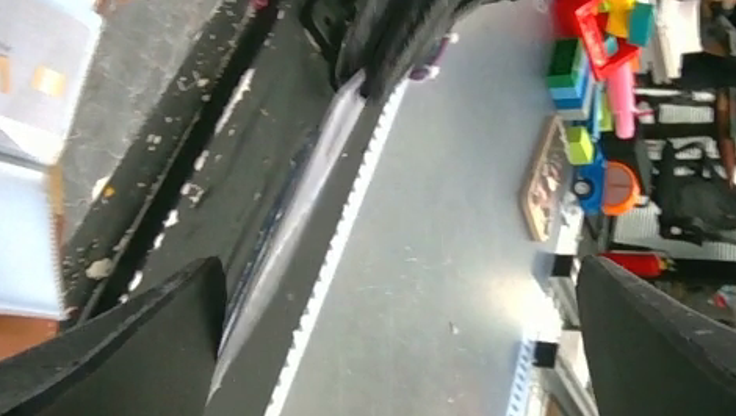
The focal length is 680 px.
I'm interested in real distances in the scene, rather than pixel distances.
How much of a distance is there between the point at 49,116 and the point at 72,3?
43 mm

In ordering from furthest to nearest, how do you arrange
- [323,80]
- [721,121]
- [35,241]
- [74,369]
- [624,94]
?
1. [721,121]
2. [624,94]
3. [323,80]
4. [35,241]
5. [74,369]

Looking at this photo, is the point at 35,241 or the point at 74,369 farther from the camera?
the point at 35,241

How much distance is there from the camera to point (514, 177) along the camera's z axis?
0.69m

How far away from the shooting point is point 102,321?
10.6 centimetres

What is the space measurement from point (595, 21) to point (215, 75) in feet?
1.91

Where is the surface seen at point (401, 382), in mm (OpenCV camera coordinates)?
(25, 127, 497)

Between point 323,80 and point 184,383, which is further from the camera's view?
point 323,80

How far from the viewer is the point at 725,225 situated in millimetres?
3552

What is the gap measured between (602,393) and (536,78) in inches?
26.07

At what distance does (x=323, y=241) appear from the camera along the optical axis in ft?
1.36

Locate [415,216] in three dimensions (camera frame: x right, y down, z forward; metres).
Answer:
(0.037, 0.006, 0.514)

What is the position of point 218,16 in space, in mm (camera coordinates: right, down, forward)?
(-76, -98, 349)

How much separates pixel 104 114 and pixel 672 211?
381.3cm

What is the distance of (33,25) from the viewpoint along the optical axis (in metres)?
0.25

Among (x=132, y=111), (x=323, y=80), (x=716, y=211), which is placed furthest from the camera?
(x=716, y=211)

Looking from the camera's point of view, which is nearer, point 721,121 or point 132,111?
point 132,111

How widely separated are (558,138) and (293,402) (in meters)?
0.51

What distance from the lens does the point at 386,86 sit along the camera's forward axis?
13.3 centimetres

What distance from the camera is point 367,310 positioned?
18.03 inches

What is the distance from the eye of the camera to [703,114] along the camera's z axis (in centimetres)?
341.9

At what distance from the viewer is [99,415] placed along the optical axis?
8.7 centimetres

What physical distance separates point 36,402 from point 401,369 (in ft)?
1.44
